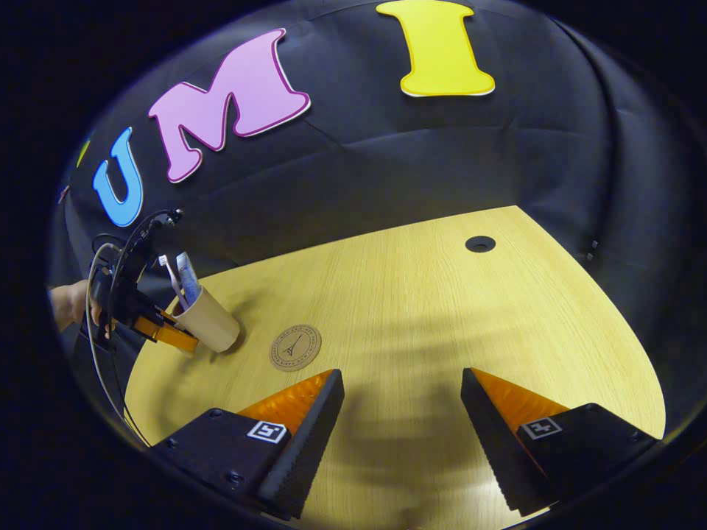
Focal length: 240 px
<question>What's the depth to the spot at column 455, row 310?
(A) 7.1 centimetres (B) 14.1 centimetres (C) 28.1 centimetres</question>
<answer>(C)</answer>
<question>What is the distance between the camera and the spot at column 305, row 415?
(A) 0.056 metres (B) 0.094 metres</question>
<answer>(B)</answer>
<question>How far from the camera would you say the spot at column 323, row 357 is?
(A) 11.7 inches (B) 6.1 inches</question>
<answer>(A)</answer>
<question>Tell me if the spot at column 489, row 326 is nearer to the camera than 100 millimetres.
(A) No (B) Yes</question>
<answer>(A)</answer>
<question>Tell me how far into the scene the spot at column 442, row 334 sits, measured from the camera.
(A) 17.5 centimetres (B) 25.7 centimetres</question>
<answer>(B)</answer>
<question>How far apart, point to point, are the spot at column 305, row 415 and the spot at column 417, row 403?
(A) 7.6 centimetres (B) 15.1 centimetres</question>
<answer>(B)</answer>
